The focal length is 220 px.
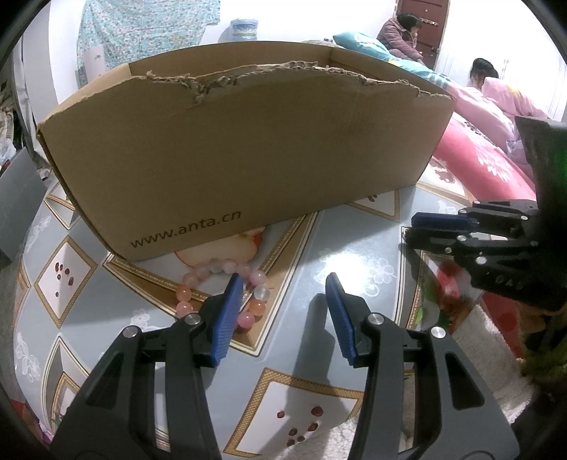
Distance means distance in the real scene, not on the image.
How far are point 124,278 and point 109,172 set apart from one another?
0.083 meters

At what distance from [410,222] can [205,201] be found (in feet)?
0.564

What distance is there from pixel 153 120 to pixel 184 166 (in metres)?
0.029

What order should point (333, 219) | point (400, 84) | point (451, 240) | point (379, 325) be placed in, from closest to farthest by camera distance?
point (379, 325) → point (400, 84) → point (451, 240) → point (333, 219)

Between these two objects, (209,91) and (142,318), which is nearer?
(209,91)

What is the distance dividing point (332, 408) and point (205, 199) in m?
0.142

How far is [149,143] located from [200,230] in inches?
2.73

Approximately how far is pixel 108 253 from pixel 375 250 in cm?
20.8

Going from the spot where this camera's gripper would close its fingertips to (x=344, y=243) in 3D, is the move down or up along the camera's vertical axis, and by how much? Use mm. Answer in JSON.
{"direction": "up", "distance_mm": 21}

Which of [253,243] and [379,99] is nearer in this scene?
[379,99]

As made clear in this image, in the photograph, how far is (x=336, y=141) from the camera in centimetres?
12.0

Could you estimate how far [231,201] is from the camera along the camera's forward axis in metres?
0.125

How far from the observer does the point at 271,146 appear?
10.5 cm

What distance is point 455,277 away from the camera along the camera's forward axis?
14.2 cm

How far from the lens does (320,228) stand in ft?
0.534

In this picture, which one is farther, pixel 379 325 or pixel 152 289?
pixel 152 289

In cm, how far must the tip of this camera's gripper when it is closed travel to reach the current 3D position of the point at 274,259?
1.8

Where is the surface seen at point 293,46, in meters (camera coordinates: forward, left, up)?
(0.230, -0.012, 0.252)

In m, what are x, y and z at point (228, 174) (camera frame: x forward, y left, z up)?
(0.108, 0.029, 0.026)

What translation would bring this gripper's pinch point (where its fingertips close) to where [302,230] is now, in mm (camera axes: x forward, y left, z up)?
(29, -13, 31)

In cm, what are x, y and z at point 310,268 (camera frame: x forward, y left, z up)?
(14.1, -1.7, -2.8)

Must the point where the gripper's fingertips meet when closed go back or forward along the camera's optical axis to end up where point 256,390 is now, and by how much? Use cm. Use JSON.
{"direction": "back", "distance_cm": 4.0}

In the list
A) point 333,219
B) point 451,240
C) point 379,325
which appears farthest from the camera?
point 333,219

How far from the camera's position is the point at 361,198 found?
187 mm

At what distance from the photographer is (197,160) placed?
9.3cm

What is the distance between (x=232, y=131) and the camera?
8.9 cm

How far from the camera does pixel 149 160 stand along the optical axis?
0.265 feet
